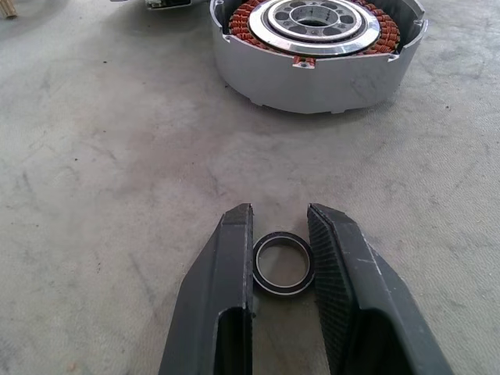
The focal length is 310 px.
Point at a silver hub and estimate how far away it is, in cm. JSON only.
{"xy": [308, 27], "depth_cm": 13.7}
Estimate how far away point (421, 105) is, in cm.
14.3
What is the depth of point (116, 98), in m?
0.14
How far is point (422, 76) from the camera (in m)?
0.16
